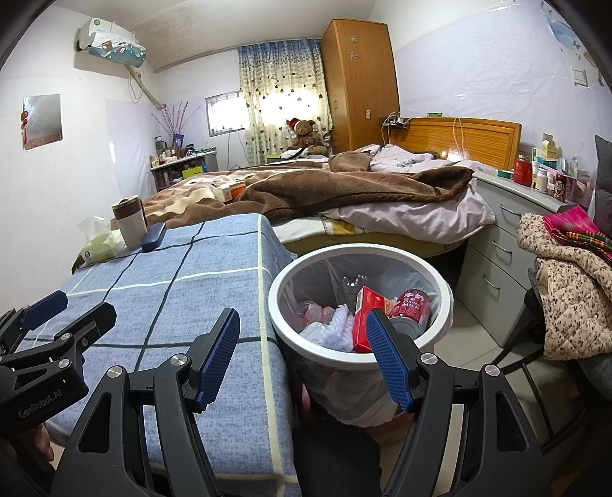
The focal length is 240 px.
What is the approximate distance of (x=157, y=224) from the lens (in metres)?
0.592

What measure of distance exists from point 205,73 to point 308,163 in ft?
6.427

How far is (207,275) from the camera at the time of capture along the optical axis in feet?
1.199

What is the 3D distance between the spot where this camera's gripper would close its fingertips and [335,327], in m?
0.127

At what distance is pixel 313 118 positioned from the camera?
244.9cm

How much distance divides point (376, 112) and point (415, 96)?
439 mm

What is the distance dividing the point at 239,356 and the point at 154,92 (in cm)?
325.5

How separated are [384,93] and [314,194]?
176.4cm

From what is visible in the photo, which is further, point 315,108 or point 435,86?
point 315,108

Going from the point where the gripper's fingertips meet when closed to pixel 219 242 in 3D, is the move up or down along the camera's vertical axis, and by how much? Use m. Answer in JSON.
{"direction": "up", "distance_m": 0.061}

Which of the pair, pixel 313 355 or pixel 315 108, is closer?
pixel 313 355

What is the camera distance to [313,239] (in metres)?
0.765

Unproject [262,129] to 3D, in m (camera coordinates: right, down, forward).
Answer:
(-0.445, -1.463, 2.473)

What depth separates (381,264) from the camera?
378 mm

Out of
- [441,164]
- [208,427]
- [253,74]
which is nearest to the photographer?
[208,427]

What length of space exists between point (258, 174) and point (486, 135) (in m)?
1.268

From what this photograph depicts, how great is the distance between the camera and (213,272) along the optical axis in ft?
1.230

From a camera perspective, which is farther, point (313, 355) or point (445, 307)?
point (445, 307)

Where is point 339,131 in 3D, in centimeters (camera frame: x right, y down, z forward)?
(41.1, -129.2, 222.5)

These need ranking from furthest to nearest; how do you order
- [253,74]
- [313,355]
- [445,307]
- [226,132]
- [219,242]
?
[226,132] > [253,74] > [219,242] > [445,307] > [313,355]

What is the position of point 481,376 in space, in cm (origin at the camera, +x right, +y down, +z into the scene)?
(6.6, 4.4, 5.7)

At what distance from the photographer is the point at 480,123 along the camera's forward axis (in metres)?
0.840

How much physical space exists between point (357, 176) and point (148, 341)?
829 millimetres

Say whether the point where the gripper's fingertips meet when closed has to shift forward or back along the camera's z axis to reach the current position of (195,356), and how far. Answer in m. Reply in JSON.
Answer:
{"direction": "back", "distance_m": 0.054}

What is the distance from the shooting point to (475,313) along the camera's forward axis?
30.10 inches

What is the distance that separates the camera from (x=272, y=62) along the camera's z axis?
2.084m

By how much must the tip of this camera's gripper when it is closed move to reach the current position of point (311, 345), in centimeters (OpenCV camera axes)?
(1.0, 5.3, 9.1)
